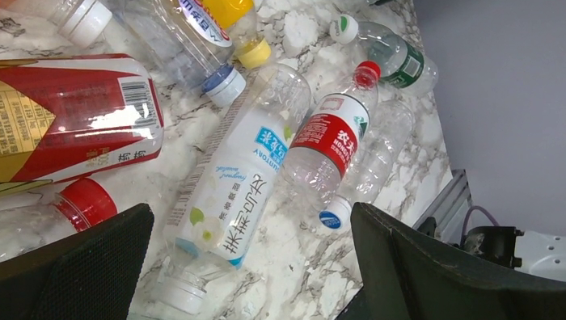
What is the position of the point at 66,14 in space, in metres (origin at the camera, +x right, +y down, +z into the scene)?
(-0.123, -0.083, 0.193)

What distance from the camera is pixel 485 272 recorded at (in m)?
0.077

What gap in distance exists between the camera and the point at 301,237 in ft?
1.253

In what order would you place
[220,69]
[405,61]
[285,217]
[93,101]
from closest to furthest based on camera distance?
1. [93,101]
2. [220,69]
3. [285,217]
4. [405,61]

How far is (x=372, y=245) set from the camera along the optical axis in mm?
126

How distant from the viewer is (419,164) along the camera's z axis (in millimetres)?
632

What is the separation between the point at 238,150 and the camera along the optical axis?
0.260m

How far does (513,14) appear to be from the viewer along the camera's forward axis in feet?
2.100

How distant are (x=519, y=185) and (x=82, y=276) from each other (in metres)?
0.831

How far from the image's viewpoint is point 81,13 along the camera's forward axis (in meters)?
0.195

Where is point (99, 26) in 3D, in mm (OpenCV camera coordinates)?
(-108, -79, 202)

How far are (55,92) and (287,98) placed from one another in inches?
6.79

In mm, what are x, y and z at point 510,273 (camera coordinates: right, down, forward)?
(50, 25, 78)

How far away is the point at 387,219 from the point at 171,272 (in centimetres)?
17.6

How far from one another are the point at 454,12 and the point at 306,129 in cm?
52.4

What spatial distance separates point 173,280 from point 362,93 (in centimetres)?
30.8

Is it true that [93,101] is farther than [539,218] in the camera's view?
No

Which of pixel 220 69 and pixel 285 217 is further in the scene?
pixel 285 217

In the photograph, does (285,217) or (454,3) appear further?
(454,3)

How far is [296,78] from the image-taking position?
30.1cm

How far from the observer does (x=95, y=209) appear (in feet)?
0.623

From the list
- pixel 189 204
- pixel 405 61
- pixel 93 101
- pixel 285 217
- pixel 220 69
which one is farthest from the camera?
pixel 405 61

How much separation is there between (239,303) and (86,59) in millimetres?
234
